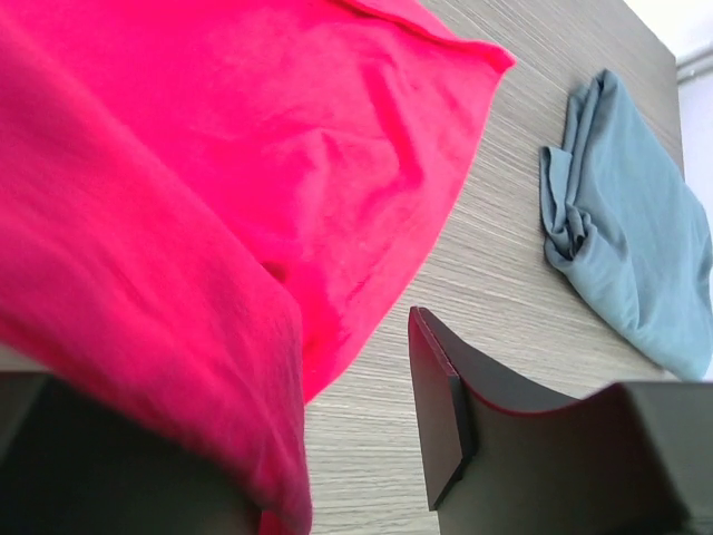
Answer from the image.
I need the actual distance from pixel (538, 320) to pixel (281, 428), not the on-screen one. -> It comes to 0.262 metres.
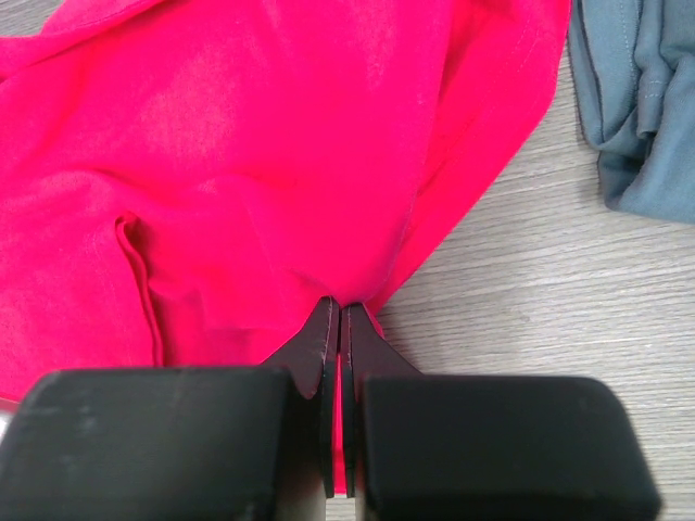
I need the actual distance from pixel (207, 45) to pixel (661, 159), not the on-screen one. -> It comes to 0.213 metres.
